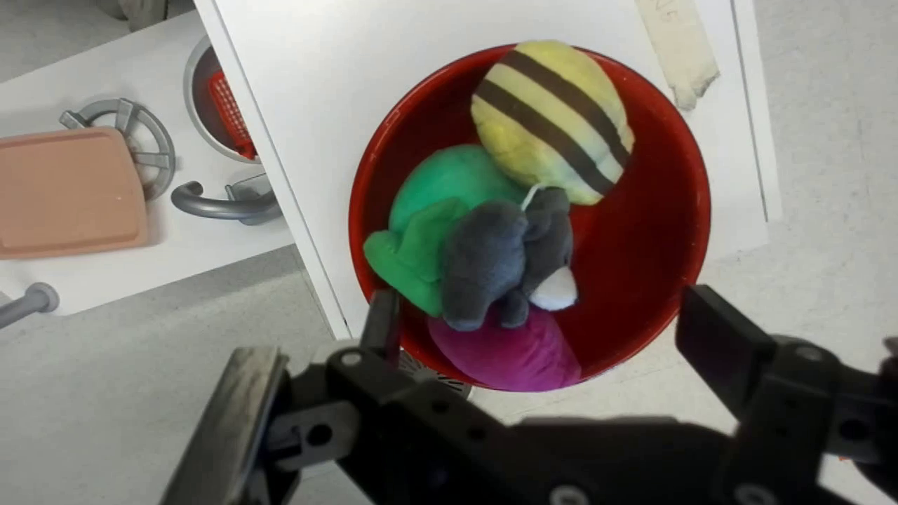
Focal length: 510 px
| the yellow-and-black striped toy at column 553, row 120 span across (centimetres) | 4.9 |
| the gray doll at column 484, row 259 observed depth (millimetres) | 189 |
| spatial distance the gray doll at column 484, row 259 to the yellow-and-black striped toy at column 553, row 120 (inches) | 2.1 |
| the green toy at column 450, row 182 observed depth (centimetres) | 22.1 |
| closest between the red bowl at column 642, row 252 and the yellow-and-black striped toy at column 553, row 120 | yellow-and-black striped toy |
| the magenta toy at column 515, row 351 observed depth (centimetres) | 21.7 |
